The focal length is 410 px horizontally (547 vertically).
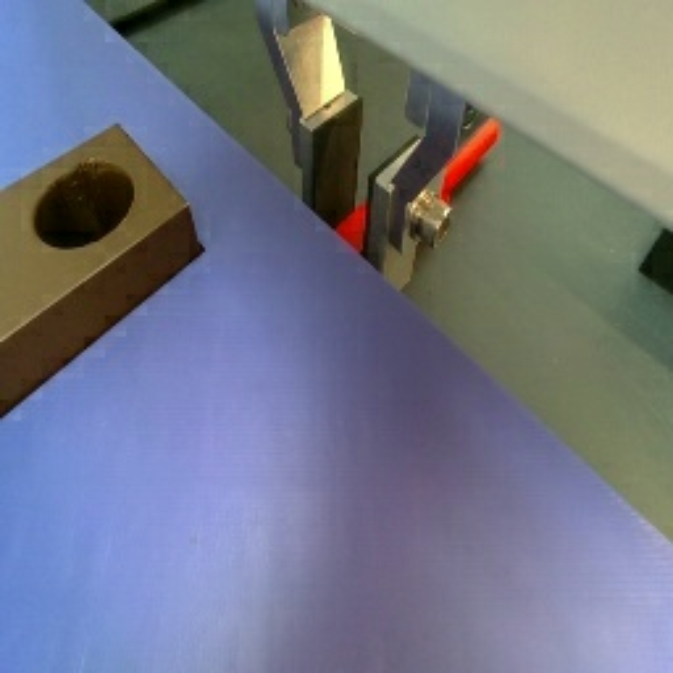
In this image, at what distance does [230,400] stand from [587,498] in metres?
0.061

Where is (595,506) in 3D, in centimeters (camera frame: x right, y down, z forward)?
(4.3, 2.0, 6.5)

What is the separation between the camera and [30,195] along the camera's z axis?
8.3 cm

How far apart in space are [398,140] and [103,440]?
17.1 centimetres

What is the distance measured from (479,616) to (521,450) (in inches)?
0.88

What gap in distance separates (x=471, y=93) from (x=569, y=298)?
4.64 inches

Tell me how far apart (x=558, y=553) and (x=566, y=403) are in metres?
0.086

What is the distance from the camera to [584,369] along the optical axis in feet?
0.465

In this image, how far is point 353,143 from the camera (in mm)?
142

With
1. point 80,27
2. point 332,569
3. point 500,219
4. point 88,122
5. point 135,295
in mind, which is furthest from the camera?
point 500,219

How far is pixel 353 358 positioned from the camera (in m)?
0.078

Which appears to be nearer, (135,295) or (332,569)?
(332,569)

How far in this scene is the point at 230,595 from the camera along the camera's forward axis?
2.32 inches

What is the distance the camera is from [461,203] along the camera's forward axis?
17.9 centimetres

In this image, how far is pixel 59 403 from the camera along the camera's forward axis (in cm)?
7.3

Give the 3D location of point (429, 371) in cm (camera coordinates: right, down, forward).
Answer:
(1.9, 0.5, 7.6)

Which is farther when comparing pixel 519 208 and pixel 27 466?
pixel 519 208

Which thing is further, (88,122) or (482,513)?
(88,122)

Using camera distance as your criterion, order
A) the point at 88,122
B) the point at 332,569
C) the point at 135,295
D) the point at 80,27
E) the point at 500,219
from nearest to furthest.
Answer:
the point at 332,569
the point at 135,295
the point at 88,122
the point at 80,27
the point at 500,219

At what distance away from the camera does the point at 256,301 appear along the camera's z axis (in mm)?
84

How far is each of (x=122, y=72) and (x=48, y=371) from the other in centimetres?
8.1

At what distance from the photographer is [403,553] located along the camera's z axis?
6.2 cm

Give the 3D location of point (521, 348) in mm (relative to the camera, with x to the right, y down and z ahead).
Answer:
(69, 2, 146)
